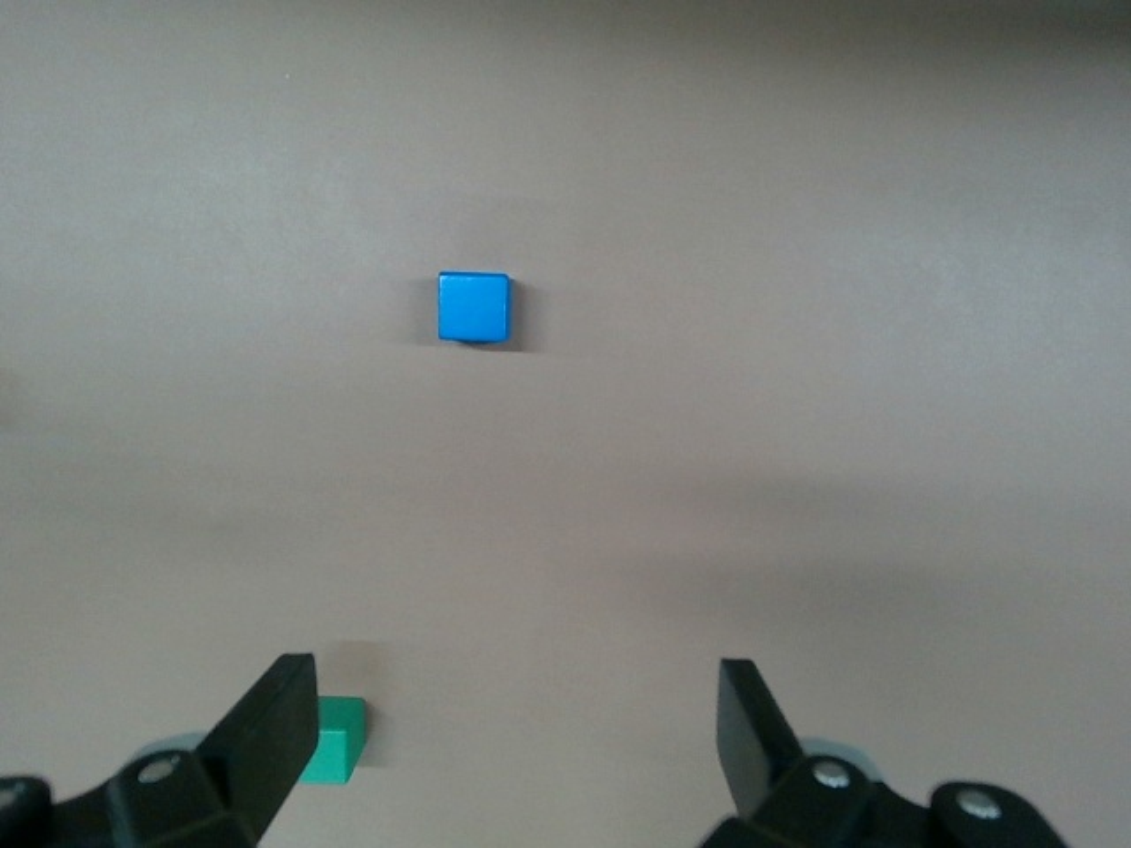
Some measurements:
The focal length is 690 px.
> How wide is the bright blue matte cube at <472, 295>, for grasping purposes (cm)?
5.2
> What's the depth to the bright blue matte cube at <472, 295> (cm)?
50.2
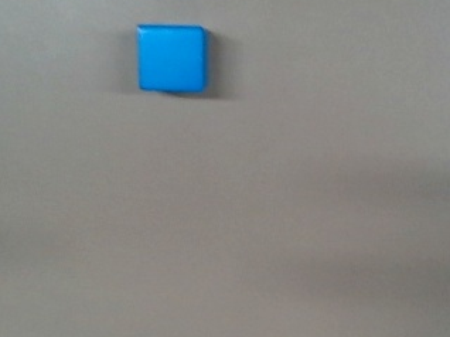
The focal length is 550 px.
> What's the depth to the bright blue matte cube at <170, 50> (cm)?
42.3
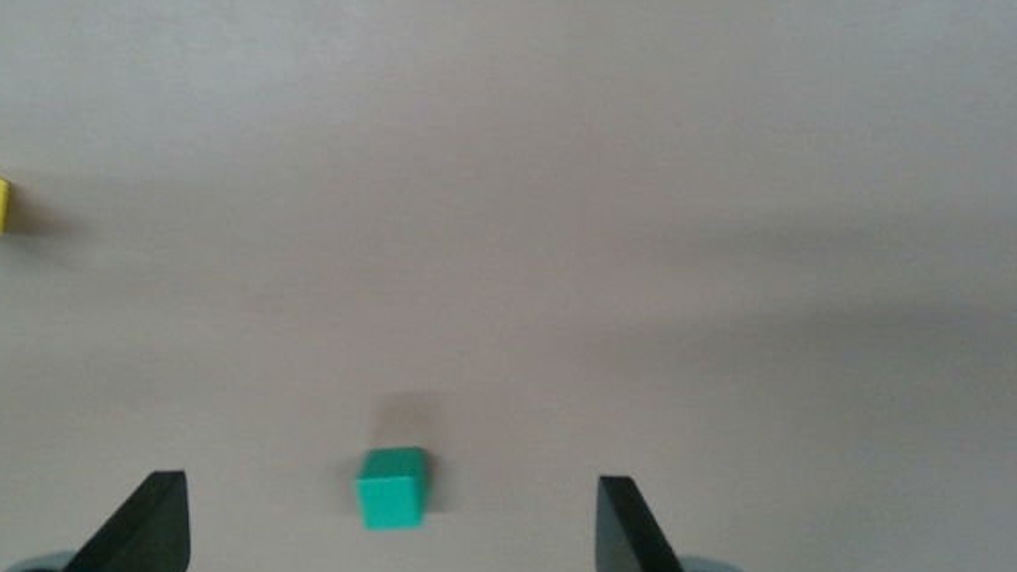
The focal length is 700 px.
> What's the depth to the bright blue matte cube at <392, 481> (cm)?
57.8
